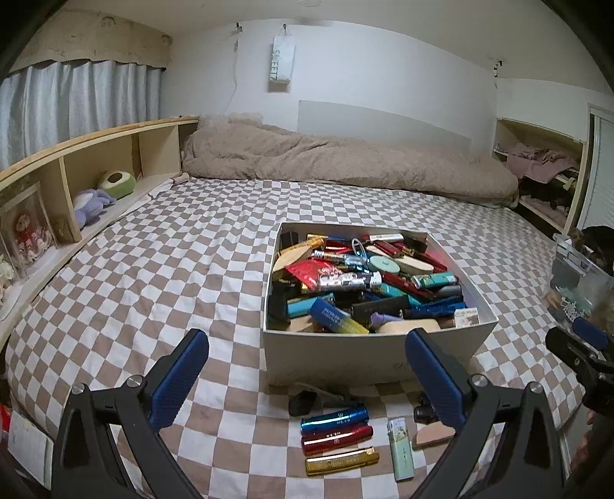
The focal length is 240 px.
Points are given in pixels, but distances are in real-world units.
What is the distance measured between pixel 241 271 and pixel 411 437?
417 millimetres

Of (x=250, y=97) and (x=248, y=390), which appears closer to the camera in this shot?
(x=248, y=390)

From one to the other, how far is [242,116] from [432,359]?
1.29m

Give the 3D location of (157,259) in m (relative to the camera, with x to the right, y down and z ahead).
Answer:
(-0.335, -0.008, 0.461)

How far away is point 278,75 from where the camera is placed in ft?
3.06

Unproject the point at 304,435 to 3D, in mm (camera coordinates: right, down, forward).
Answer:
(0, 191, 210)

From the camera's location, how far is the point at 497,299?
422 mm

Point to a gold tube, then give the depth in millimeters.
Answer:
(342, 461), 178 millimeters

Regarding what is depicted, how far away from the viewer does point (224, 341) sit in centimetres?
31.8

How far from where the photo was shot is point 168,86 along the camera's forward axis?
37.96 inches

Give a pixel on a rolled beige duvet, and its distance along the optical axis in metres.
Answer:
(345, 161), 1.032 metres

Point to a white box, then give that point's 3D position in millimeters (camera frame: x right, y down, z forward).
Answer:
(334, 353), at (31, 94, 232)

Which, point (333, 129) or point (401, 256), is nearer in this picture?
point (401, 256)

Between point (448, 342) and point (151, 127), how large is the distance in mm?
1084

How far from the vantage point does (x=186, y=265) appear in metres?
0.46

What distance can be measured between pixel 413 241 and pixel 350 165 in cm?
74.1

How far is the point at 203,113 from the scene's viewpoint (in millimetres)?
1094

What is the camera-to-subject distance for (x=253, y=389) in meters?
0.26

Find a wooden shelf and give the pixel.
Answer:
[77,165]

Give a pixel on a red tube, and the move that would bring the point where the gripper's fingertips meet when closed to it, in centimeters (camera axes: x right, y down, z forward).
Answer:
(338, 437), offset (3.7, 15.6, 7.5)

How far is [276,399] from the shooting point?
0.832ft

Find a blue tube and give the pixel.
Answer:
(335, 417)

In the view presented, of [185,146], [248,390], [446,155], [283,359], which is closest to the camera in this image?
[283,359]
